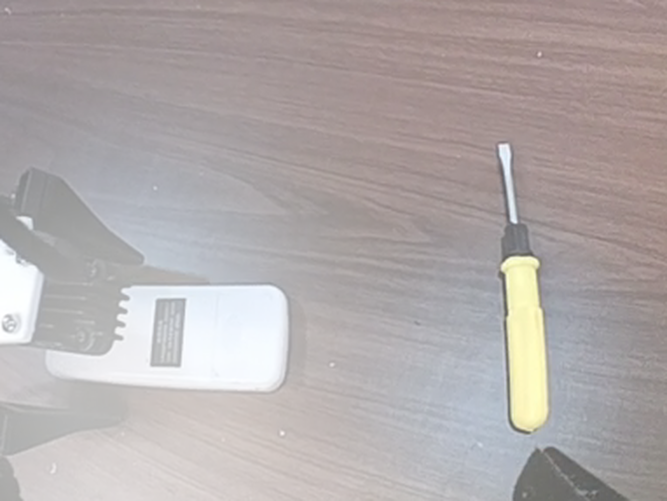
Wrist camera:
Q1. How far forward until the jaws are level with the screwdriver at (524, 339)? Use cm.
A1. 13.4 cm

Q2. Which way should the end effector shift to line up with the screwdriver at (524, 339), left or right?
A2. right

